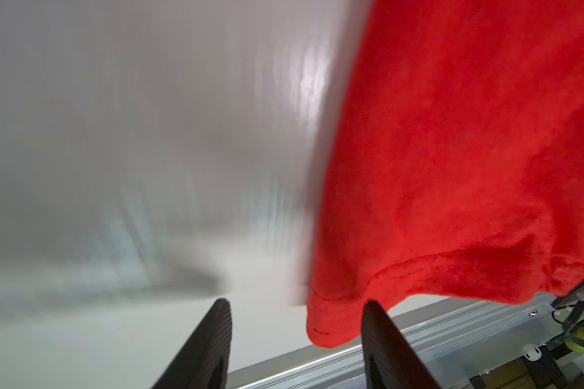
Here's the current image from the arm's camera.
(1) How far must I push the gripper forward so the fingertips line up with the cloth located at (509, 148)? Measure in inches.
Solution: About 0.7 in.
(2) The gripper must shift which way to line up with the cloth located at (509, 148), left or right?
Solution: It's right for the cloth located at (509, 148).
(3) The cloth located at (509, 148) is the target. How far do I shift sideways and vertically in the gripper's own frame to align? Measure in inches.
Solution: Shift 2.8 in to the right and 2.0 in up.
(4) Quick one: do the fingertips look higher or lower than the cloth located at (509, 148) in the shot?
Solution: The fingertips are lower in the shot.
